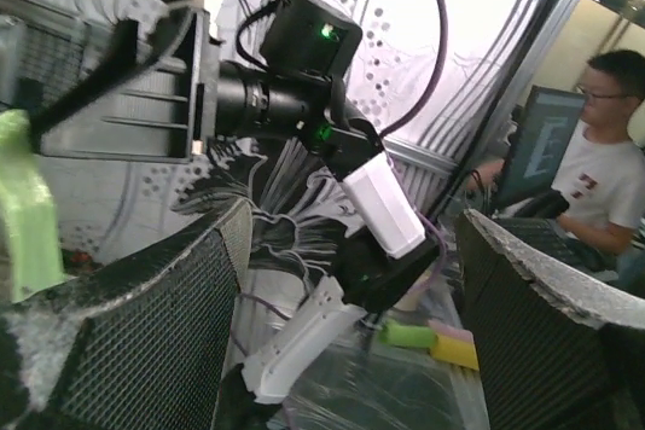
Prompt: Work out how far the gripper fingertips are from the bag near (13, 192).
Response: 180 mm

